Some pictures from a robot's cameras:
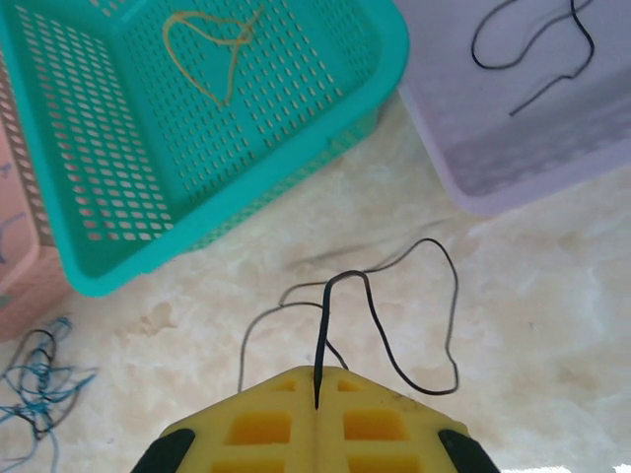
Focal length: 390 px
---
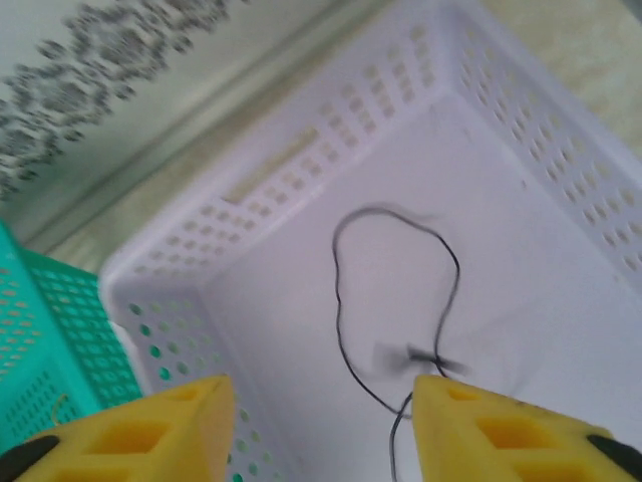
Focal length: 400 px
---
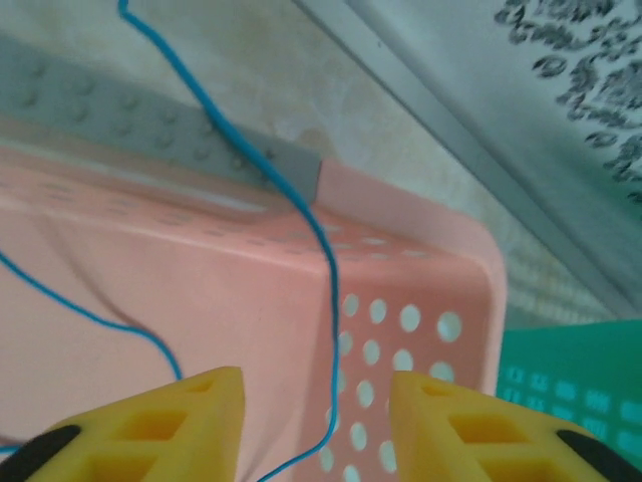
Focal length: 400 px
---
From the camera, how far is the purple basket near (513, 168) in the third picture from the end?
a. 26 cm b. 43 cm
a
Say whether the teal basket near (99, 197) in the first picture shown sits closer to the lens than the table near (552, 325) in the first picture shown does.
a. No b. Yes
a
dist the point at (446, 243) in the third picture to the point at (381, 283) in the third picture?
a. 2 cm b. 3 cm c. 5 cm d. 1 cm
c
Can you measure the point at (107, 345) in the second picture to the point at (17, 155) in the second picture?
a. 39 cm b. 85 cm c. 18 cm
c
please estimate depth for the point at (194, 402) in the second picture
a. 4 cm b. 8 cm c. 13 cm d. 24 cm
b
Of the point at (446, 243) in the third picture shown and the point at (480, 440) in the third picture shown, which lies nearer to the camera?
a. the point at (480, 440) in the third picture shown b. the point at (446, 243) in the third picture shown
a
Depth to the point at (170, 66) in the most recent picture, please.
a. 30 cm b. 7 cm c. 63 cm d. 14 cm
d
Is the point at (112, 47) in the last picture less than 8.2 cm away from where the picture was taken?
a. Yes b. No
b
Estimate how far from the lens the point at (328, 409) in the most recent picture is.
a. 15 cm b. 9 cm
a
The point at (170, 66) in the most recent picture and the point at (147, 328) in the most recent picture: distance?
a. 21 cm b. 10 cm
b
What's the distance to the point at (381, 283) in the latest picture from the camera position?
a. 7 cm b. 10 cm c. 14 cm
c
